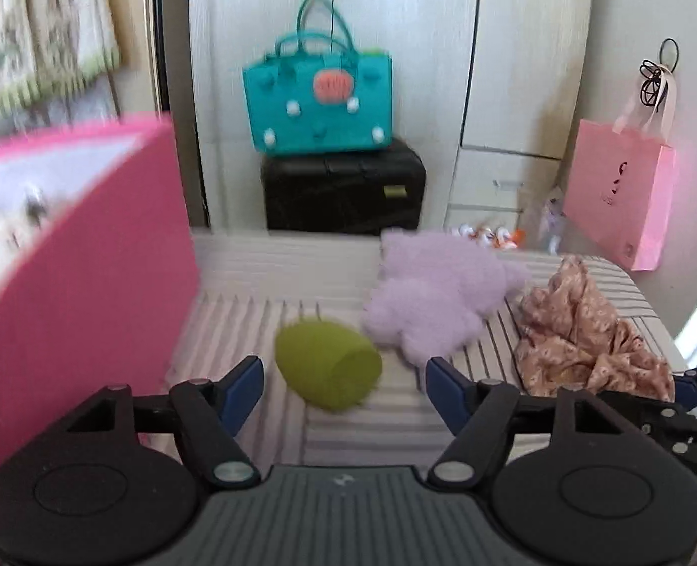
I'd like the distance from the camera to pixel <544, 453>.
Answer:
6.2 cm
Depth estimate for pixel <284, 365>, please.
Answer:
16.6 cm
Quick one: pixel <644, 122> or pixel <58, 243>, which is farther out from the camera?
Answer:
pixel <644, 122>
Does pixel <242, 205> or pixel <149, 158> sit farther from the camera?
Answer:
pixel <242, 205>
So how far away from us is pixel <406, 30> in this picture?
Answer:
74.9 cm
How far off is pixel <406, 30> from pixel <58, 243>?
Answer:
91.9 cm
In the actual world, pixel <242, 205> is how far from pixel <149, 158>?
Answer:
93.7 cm
